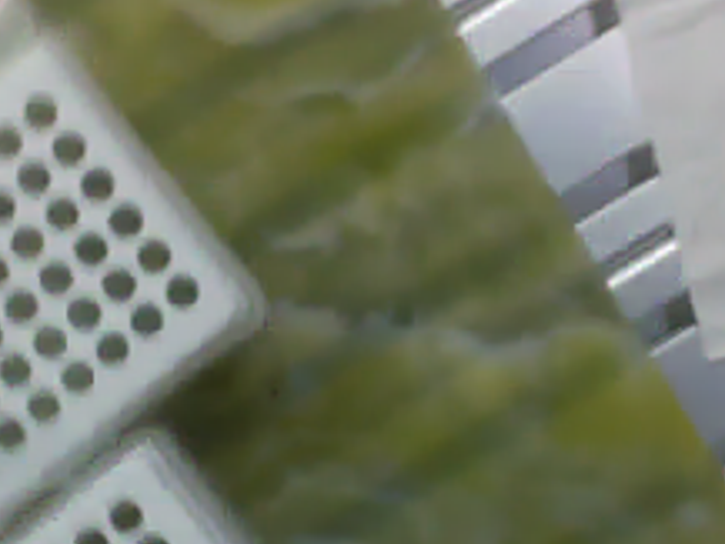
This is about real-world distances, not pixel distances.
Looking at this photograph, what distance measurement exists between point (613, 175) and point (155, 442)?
14.4 cm

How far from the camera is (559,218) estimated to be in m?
0.411

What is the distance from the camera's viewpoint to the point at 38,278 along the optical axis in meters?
0.346

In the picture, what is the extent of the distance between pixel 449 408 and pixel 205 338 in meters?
0.089

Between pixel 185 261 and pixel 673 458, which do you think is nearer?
pixel 185 261

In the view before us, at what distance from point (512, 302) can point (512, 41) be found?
0.228 ft

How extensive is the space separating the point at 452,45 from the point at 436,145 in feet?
0.088

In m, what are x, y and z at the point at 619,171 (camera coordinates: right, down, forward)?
(0.068, -0.027, 0.413)

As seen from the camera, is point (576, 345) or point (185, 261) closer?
point (185, 261)

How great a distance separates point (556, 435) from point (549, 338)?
26 millimetres

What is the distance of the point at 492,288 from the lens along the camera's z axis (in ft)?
1.346

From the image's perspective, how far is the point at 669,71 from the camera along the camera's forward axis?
1.353 ft

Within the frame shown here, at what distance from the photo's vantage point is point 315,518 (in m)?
0.409

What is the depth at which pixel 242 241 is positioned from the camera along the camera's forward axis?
0.405 metres

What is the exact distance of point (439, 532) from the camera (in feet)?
1.350

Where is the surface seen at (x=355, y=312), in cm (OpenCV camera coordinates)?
(-0.2, 1.1, 40.8)

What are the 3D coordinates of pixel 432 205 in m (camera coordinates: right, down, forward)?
(0.019, -0.018, 0.408)

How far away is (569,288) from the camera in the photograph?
412mm

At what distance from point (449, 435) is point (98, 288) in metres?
0.114

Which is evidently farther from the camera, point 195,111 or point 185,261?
point 195,111

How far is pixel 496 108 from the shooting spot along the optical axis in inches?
16.09
